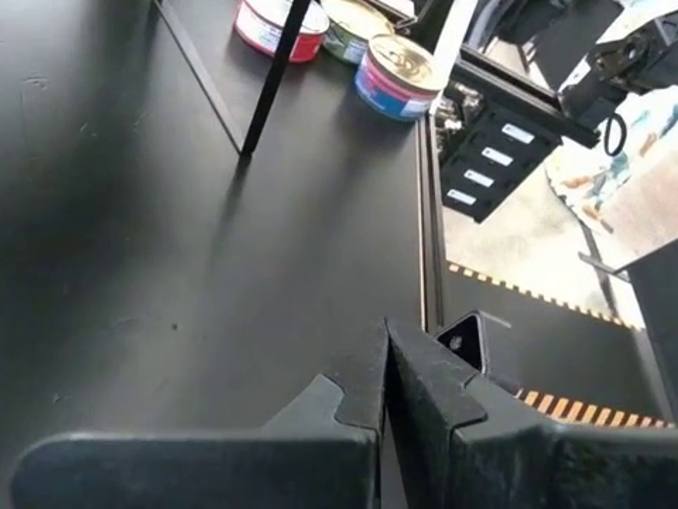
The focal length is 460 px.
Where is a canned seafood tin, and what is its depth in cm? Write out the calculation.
Location: (397, 78)
Endpoints: (363, 57), (434, 100)
Apparent span = √((434 - 363)² + (100 - 57)²) = 83 px
Physical span ≈ 7.9 cm
Depth = focal length · physical span / apparent span = 460 · 7.9 / 83 = 43.8 cm
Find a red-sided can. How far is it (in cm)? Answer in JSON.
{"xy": [266, 28], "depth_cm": 40.5}
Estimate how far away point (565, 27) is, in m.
2.998
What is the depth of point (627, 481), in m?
0.036
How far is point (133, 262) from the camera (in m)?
0.249
